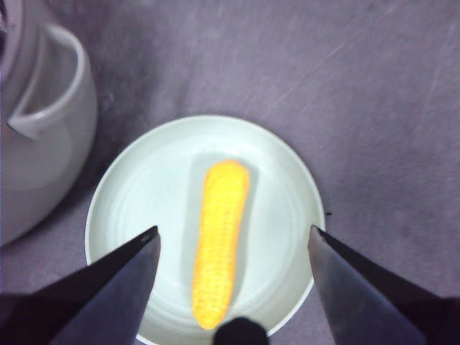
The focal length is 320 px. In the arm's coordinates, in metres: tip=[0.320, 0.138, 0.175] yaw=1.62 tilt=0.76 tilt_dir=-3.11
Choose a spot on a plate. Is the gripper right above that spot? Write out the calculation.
Plate: at (136, 193)
Going straight down, the gripper lands at: (229, 266)
Error right in the picture ~ -0.087 m
Error up in the picture ~ 0.067 m
Picture right, in the arm's axes = (cos(yaw), sin(yaw)) = (cos(1.62), sin(1.62)) = (-0.049, 0.999)
Picture up, in the arm's axes = (-sin(yaw), cos(yaw)) = (-0.999, -0.049)
Move = error right * picture right + error up * picture up = -0.087 * (-0.049, 0.999) + 0.067 * (-0.999, -0.049) = (-0.063, -0.090) m
Target = tip + move = (0.320, 0.138) + (-0.063, -0.090) = (0.257, 0.048) m
Distance to move = sqrt((-0.063)**2 + (-0.090)**2) = 0.110 m
Lined up (within 0.02 m)? 0.110 >= 0.02, so no
